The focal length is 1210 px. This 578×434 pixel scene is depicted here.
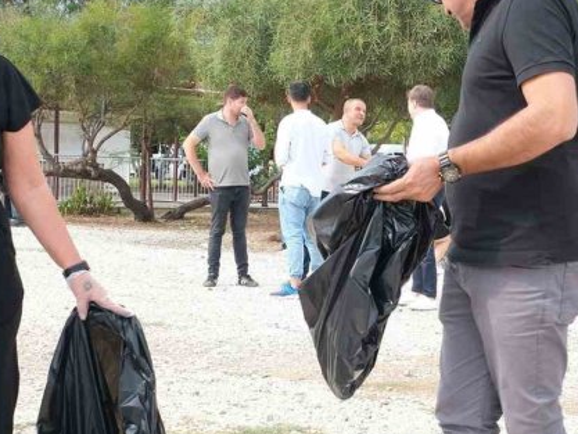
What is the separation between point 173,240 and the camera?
1939cm

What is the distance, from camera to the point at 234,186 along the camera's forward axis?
459 inches

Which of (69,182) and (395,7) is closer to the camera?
(395,7)

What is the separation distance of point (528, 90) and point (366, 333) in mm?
777

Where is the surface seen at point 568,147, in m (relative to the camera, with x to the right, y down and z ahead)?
(0.72, -0.18, 3.20)

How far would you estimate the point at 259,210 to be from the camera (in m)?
31.8

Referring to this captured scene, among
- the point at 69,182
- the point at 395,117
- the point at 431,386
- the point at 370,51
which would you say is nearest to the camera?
the point at 431,386

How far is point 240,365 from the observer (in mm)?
7689

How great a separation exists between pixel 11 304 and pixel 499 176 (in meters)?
1.35

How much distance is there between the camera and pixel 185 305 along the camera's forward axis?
10563 mm

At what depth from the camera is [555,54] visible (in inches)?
119

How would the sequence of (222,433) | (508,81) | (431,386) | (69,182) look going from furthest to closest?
(69,182) → (431,386) → (222,433) → (508,81)

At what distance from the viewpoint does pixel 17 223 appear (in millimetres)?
21077

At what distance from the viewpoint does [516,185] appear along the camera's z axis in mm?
3189

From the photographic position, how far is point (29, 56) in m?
22.7

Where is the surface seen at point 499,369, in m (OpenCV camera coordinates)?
(0.55, 0.40, 3.19)

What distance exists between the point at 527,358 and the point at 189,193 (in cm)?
2948

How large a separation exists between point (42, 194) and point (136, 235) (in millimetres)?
17039

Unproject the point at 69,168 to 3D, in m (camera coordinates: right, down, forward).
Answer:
(-4.46, -0.99, 24.57)

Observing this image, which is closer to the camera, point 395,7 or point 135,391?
point 135,391

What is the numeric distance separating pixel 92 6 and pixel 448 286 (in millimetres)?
21229

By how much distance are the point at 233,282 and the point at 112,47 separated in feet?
38.0

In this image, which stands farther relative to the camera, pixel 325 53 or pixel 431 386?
pixel 325 53
